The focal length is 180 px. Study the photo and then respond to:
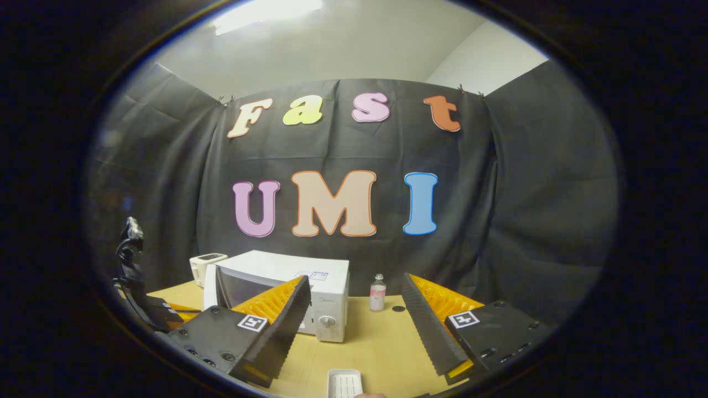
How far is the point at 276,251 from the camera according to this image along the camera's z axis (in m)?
0.739

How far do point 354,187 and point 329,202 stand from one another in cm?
12.7

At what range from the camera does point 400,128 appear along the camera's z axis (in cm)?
74.2

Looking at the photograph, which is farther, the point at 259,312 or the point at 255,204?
the point at 255,204

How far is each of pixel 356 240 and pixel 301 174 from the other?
1.305 ft

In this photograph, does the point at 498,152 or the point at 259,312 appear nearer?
the point at 259,312

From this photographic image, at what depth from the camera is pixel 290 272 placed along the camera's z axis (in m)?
0.453

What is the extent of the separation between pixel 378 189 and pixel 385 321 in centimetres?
61.6

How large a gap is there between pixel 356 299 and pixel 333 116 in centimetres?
98.8

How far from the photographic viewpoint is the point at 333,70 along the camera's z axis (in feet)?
3.794

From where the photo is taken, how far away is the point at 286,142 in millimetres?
768

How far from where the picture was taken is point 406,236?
28.99 inches

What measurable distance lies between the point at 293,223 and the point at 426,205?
586 millimetres

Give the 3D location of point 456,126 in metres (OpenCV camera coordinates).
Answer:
(0.519, -0.441, 0.713)

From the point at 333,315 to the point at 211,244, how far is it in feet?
2.876

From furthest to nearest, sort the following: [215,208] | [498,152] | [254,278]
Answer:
1. [215,208]
2. [498,152]
3. [254,278]

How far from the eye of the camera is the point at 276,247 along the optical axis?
739 mm

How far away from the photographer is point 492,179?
0.664 metres

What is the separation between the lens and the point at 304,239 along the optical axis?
2.411 ft

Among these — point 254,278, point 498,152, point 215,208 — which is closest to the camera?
point 254,278

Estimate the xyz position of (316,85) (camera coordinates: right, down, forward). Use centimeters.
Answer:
(-21.8, -76.3, 78.6)

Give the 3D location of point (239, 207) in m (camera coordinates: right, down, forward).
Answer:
(-0.571, 0.022, 0.753)

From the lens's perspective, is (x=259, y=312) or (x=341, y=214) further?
(x=341, y=214)
